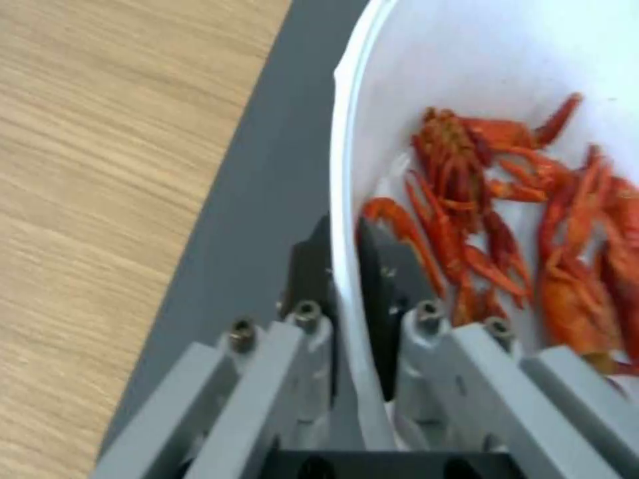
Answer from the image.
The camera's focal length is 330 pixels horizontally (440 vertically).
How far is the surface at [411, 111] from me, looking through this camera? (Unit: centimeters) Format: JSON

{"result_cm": 18.1}

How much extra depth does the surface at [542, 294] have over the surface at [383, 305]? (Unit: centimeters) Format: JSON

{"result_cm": 7.6}

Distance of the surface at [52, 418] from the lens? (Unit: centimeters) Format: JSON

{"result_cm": 14.9}

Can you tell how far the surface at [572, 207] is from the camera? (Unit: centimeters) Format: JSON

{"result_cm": 18.4}

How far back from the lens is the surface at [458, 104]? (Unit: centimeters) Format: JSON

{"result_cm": 19.3}

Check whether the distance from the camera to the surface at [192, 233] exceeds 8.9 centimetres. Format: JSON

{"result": true}

